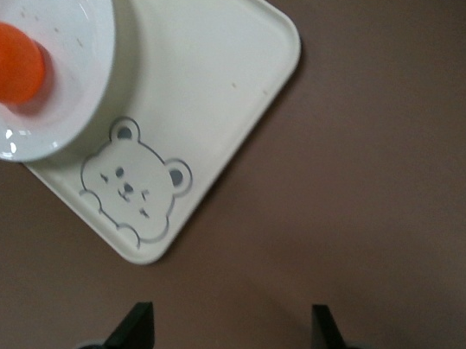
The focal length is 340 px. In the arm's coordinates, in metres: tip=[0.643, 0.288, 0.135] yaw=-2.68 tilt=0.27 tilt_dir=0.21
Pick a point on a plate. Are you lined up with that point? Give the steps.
Plate: pixel (68, 19)
Going straight down, the gripper lands at: (283, 255)
Error right in the picture ≈ -0.210 m
Error up in the picture ≈ 0.229 m
Picture right, in the arm's axes = (cos(yaw), sin(yaw)) = (cos(-2.68), sin(-2.68)) = (-0.895, -0.445)
Picture up, in the arm's axes = (-sin(yaw), cos(yaw)) = (0.445, -0.895)
Move = error right · picture right + error up · picture up = -0.210 · (-0.895, -0.445) + 0.229 · (0.445, -0.895) = (0.290, -0.112) m
Goal = tip + move = (0.643, 0.288) + (0.290, -0.112) = (0.933, 0.176) m
Distance to move = √(0.290² + (-0.112)²) = 0.311 m
Lined up (within 0.02 m)? 0.311 ≥ 0.02, so no
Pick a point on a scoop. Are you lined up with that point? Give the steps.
Scoop: pixel (10, 62)
Going straight down, the gripper lands at: (283, 255)
Error right in the picture ≈ -0.242 m
Error up in the picture ≈ 0.178 m
Picture right, in the arm's axes = (cos(yaw), sin(yaw)) = (cos(-2.68), sin(-2.68)) = (-0.895, -0.445)
Picture up, in the arm's axes = (-sin(yaw), cos(yaw)) = (0.445, -0.895)
Move = error right · picture right + error up · picture up = -0.242 · (-0.895, -0.445) + 0.178 · (0.445, -0.895) = (0.296, -0.052) m
Goal = tip + move = (0.643, 0.288) + (0.296, -0.052) = (0.939, 0.236) m
Distance to move = √(0.296² + (-0.052)²) = 0.301 m
Lined up (within 0.02 m)? 0.301 ≥ 0.02, so no
